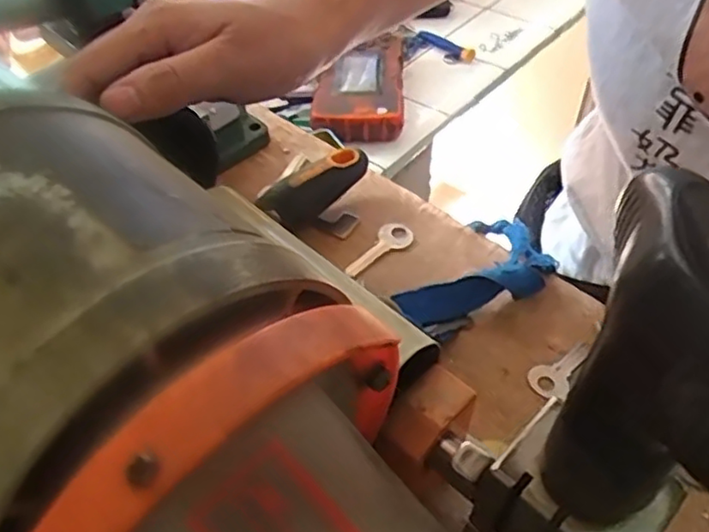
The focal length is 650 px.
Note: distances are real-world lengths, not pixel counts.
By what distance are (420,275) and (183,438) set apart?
26.8 cm

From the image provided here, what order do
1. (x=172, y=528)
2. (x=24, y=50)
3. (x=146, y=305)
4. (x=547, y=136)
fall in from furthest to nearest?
(x=547, y=136) → (x=24, y=50) → (x=146, y=305) → (x=172, y=528)

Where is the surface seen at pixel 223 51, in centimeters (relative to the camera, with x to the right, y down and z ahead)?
(-5.0, -8.1, 24.3)

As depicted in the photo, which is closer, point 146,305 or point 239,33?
point 146,305

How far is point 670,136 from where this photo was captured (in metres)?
0.195

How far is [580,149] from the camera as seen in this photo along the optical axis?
348 millimetres

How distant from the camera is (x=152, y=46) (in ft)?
0.793

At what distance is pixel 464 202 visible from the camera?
5.414 feet

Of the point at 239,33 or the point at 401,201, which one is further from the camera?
the point at 401,201

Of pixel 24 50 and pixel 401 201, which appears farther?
pixel 401 201

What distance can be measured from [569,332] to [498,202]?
4.260 feet

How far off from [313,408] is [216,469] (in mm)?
20

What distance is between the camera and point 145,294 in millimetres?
122

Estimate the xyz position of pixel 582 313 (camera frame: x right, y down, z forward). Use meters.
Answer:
(0.117, 0.024, 0.340)

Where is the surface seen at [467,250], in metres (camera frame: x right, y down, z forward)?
(0.064, -0.009, 0.371)

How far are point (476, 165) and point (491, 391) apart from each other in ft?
3.750

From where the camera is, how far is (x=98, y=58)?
0.774ft

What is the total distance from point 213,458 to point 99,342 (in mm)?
32

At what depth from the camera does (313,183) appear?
1.204 feet

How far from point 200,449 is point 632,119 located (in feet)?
0.547

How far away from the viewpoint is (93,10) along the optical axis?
0.319 m

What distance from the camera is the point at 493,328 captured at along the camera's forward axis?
33.4 centimetres

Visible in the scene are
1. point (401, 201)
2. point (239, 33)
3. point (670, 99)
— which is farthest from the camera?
point (401, 201)
